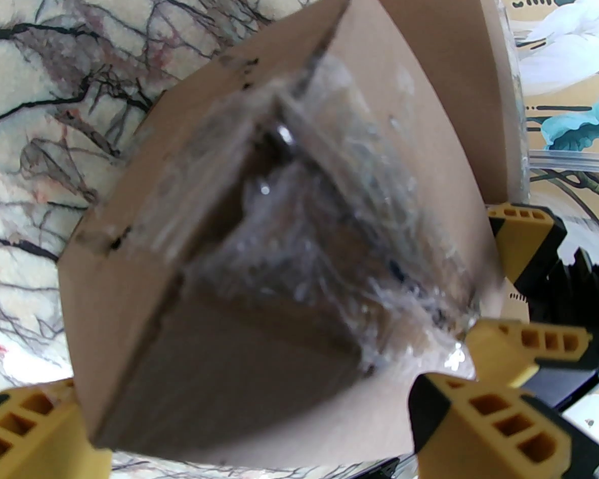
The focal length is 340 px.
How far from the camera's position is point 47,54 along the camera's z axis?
138mm

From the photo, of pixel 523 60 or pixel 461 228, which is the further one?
pixel 523 60

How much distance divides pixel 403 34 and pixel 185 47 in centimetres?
20.6

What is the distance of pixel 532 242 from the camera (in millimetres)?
184

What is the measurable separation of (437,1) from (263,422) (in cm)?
33.9

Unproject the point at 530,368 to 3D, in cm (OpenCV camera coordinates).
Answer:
(9.8, 5.4, 10.4)

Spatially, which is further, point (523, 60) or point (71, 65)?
point (523, 60)

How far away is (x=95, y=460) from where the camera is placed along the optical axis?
6.4 centimetres

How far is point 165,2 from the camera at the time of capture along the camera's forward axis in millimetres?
184

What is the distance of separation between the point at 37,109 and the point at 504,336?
0.273 meters

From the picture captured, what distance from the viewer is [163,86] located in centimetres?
19.8

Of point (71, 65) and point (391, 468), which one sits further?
point (391, 468)

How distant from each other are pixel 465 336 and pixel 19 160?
26.0 centimetres

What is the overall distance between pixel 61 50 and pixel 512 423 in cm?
27.5

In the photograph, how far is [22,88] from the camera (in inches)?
5.17

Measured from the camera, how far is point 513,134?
0.736ft

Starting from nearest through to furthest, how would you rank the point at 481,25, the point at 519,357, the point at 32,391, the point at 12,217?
1. the point at 32,391
2. the point at 519,357
3. the point at 12,217
4. the point at 481,25

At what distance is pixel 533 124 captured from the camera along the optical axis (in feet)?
1.896

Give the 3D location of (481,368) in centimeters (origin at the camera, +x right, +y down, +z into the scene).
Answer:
(8.7, 6.1, 13.1)

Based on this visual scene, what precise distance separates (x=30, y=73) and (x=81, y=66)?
0.117ft

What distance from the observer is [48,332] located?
16.0 centimetres

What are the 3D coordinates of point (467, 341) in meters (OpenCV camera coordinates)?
(0.082, 0.049, 0.142)

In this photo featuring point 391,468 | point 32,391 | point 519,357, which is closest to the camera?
point 32,391
